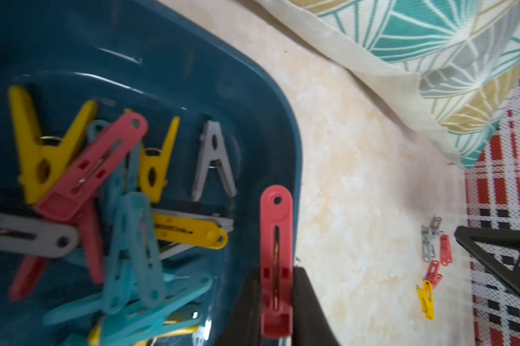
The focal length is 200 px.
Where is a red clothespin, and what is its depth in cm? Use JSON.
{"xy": [275, 269], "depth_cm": 8.5}
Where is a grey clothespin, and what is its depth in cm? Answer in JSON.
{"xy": [213, 149], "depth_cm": 14.8}
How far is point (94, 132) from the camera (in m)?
0.114
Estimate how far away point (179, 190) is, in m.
0.142
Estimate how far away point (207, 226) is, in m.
0.120
